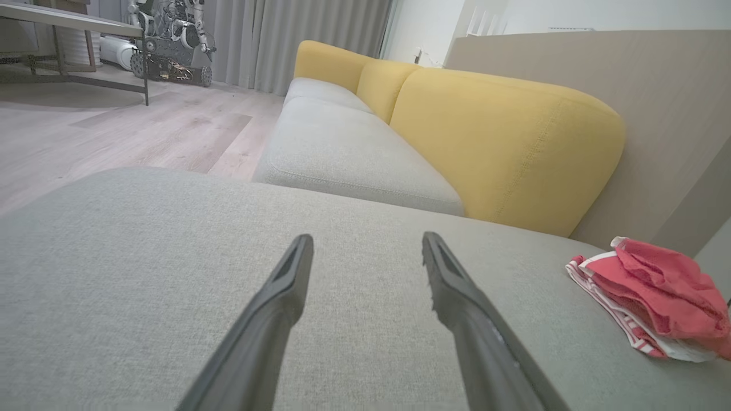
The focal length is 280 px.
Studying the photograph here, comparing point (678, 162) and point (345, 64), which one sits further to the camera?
point (345, 64)

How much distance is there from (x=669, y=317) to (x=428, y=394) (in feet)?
1.045

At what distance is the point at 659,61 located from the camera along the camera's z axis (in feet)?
2.181

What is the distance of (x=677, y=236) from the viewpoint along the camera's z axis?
26.04 inches

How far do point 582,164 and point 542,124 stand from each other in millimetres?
154

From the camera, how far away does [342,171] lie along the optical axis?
687 mm

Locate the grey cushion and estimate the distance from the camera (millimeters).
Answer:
[142, 256], 261 millimeters

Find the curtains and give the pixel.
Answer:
(297, 35)

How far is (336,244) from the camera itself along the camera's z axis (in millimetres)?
349

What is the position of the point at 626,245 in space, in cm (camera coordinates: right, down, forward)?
(40.3, 4.2, 41.7)

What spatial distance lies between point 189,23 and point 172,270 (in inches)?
135.81

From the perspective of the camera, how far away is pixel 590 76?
2.776ft

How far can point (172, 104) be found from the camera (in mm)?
1976

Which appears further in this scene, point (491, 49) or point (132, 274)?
point (491, 49)

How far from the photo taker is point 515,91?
0.766 metres

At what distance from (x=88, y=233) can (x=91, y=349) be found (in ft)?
0.490

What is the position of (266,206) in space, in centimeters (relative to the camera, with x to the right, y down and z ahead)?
(-14.1, -1.6, 39.5)

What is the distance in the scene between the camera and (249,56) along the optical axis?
321.6cm

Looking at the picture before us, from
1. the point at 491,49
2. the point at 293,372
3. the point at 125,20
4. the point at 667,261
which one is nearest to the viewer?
the point at 293,372
